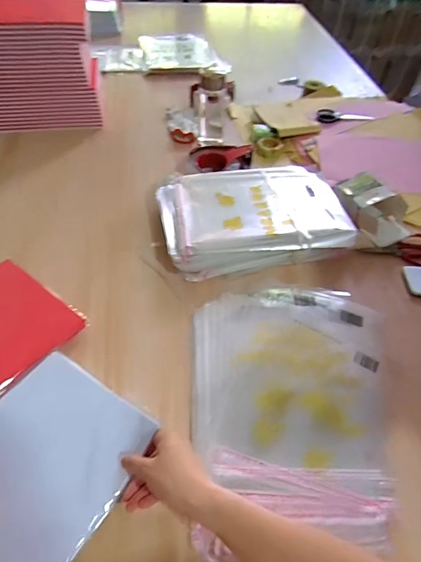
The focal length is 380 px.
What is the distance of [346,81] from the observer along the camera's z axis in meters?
1.465

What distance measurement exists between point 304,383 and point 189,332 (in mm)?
201

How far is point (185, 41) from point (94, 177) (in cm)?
95.3

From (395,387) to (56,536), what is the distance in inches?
19.97

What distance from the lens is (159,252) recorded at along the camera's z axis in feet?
2.517

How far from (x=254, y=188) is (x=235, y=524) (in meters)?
0.658

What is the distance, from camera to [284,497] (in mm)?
485

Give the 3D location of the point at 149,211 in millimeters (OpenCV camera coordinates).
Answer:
(-141, -160, 882)

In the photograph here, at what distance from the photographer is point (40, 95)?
103.2 cm

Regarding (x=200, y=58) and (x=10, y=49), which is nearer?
(x=10, y=49)

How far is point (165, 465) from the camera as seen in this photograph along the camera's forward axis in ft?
1.388

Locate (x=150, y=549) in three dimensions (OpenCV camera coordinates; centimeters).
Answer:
(-7.0, 31.3, 44.7)

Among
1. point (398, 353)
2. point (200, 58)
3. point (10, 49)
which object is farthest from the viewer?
point (200, 58)

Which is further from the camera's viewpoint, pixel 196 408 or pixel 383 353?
pixel 383 353

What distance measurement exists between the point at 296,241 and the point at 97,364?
1.412ft

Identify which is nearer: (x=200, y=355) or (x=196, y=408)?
(x=196, y=408)

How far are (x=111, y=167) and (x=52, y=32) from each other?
35.0cm

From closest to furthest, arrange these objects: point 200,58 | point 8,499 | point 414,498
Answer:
point 8,499 → point 414,498 → point 200,58

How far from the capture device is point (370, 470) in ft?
1.651

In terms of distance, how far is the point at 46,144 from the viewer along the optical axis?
40.49 inches

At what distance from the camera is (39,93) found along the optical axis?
102.9 cm

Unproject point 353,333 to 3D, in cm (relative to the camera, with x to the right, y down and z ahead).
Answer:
(24.6, 9.0, 66.1)

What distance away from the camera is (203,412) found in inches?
21.66
